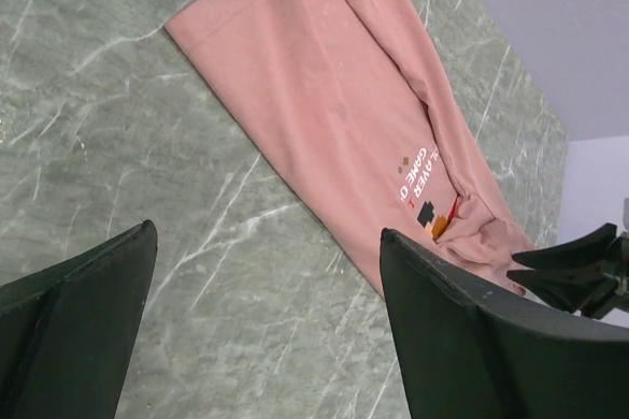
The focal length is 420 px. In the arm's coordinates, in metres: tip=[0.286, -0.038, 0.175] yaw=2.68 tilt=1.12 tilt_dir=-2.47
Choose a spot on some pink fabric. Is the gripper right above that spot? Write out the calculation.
Pink fabric: pixel (310, 42)
Going straight down, the gripper lands at: (108, 224)
Offset right in the picture ≈ 0.160 m
Offset up in the picture ≈ 0.162 m
Picture right, in the arm's axes = (cos(yaw), sin(yaw)) = (cos(2.68), sin(2.68)) = (-0.895, 0.445)
Picture up, in the arm's axes = (-sin(yaw), cos(yaw)) = (-0.445, -0.895)
Move = offset right · picture right + offset up · picture up = 0.160 · (-0.895, 0.445) + 0.162 · (-0.445, -0.895) = (-0.215, -0.074) m
Goal = tip + move = (0.286, -0.038) + (-0.215, -0.074) = (0.071, -0.112) m
Distance to move = √((-0.215)² + (-0.074)²) = 0.227 m
Lined up (within 0.02 m)? 0.227 ≥ 0.02, so no
